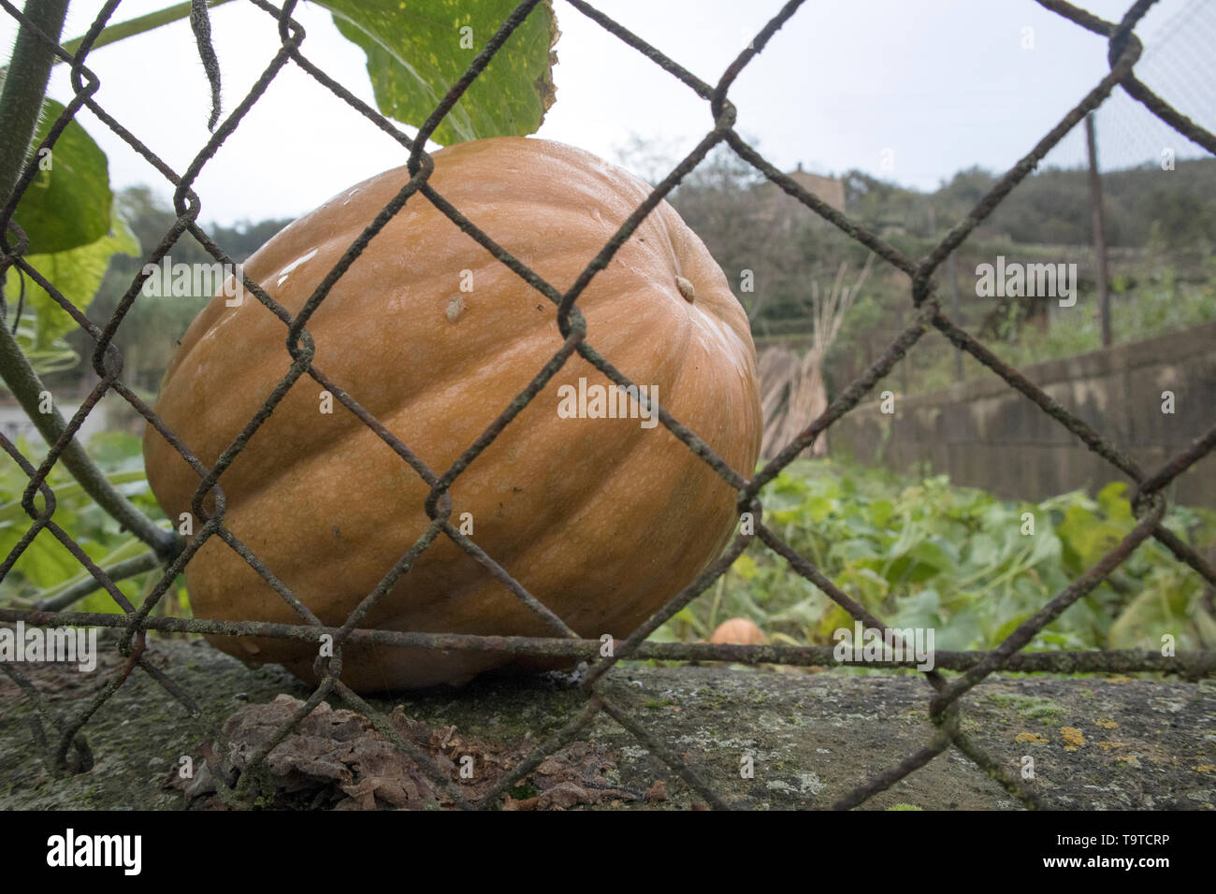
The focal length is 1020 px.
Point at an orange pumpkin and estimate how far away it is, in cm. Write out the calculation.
Pixel: (445, 396)
Edge pixels: (173, 517), (737, 308)
Span in pixels = √((737 − 173)² + (517 − 308)²) = 601 px
Real span ≈ 26.8 cm
Distance = focal length × real span ÷ span in pixels = 1020 × 26.8 ÷ 601 = 45.5 cm
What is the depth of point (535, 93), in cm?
51.4
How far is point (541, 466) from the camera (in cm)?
43.1
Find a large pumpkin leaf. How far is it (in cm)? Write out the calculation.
Pixel: (65, 190)
Edge pixels: (61, 251), (62, 106)
Span in pixels = √((62 − 61)² + (251 − 106)²) = 145 px
Real span ≈ 8.1 cm
Distance = focal length × real span ÷ span in pixels = 1020 × 8.1 ÷ 145 = 57.0 cm
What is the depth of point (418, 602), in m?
0.459
